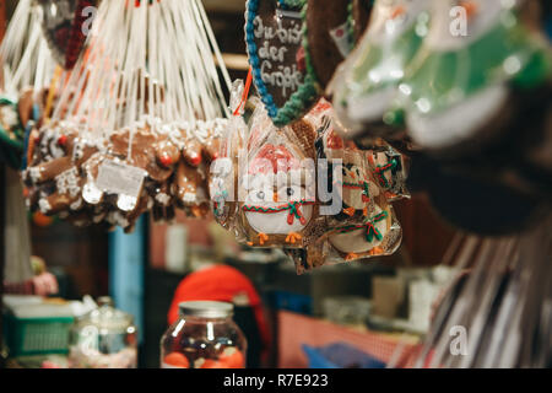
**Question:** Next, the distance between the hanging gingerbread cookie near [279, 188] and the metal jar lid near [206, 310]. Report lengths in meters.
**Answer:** The metal jar lid near [206, 310] lies at a distance from the hanging gingerbread cookie near [279, 188] of about 0.6 m.

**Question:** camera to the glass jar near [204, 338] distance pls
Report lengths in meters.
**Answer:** The camera is separated from the glass jar near [204, 338] by 1.7 m.

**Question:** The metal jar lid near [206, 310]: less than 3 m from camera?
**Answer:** yes

